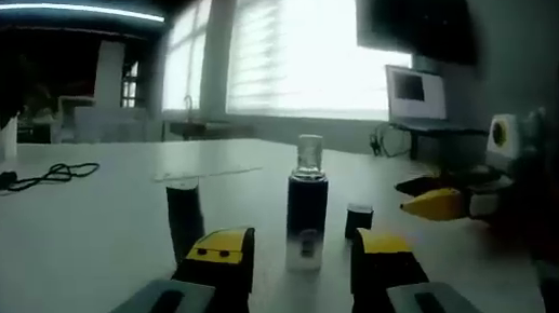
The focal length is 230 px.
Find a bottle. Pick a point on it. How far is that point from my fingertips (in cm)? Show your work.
Where the fingertips would meet: at (287, 224), depth ≈ 12.4 cm
Bottle: at (307, 195), depth ≈ 16.2 cm
Ahead = object depth - fingertip depth = 16.2 - 12.4 = 3.8 cm
Right of the fingertips ≈ 1.4 cm
Down from the fingertips ≈ -0.7 cm
Distance = √(ahead² + right² + down²) = √(3.8² + 1.4² + (-0.7)²) = 4.1 cm
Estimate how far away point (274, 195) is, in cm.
39.2
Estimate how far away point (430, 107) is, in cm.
91.1
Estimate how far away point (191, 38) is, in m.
2.927
